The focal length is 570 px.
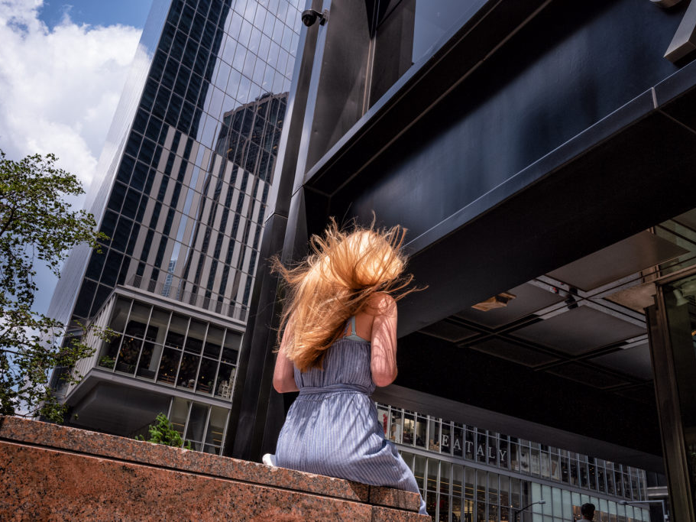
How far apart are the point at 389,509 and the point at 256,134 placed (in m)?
55.7

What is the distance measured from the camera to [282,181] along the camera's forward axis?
6.64 m

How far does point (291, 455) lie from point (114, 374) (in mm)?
33604

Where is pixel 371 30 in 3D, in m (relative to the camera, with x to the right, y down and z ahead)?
(0.30, -2.95, 7.35)

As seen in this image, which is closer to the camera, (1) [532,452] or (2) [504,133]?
(2) [504,133]

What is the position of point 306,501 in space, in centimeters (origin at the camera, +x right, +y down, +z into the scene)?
(-16, 93, 221)

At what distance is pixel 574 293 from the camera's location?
6.35 metres

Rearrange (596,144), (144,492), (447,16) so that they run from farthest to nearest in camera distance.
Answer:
(447,16)
(596,144)
(144,492)

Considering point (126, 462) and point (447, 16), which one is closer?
point (126, 462)

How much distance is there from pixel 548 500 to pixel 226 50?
166 feet

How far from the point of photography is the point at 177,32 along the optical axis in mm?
52268

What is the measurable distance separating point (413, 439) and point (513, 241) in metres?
42.9

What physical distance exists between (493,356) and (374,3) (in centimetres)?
497

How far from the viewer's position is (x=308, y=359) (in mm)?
2794

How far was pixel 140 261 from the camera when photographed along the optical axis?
4407 centimetres

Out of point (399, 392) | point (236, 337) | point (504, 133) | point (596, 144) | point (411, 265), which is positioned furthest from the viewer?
point (236, 337)

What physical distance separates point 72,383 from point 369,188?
12009mm

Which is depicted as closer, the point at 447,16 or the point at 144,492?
the point at 144,492

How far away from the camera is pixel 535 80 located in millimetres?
3741

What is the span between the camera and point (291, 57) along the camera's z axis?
210ft

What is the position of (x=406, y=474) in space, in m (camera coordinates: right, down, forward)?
(0.27, 0.98, 2.64)

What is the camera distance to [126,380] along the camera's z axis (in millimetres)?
33317

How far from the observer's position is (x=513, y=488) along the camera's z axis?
47964 mm
